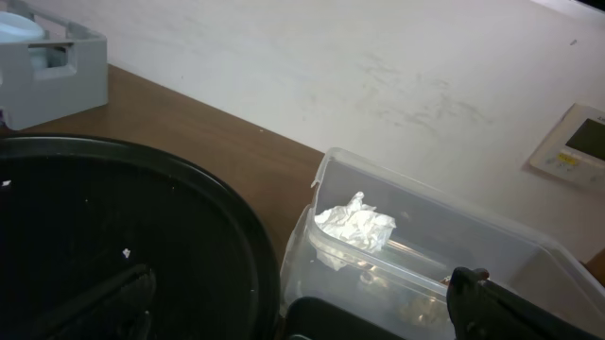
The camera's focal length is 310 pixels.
Which is the more distant of pixel [284, 245] and pixel [368, 74]? Answer in JSON.
=> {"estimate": "pixel [368, 74]"}
Where along the depth axis is pixel [225, 98], counting from the camera? Answer in centimeters. Answer in JSON.
=> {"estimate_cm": 62.6}
how far away is pixel [301, 120] from the camera in this shot
Answer in centimeters. Answer in JSON.
=> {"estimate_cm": 61.6}
